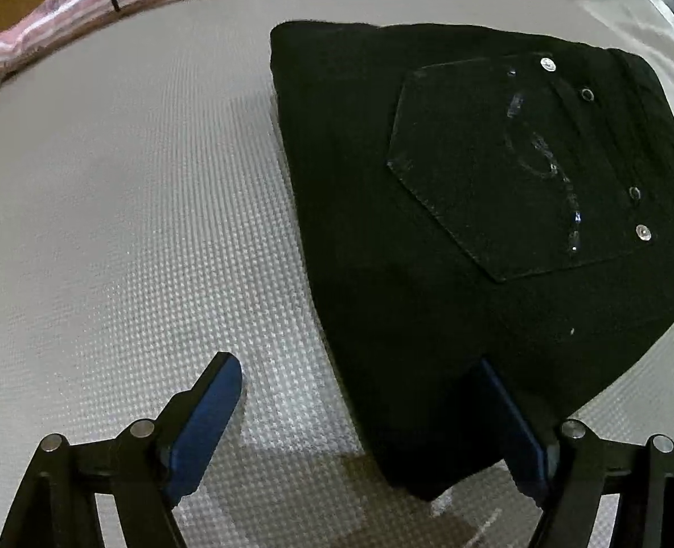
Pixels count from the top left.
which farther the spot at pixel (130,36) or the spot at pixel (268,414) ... the spot at pixel (130,36)
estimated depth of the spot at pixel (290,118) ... 16.8cm
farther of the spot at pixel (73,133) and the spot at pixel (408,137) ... the spot at pixel (73,133)
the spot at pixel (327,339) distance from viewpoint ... 14.1cm
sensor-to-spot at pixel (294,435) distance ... 12.7cm
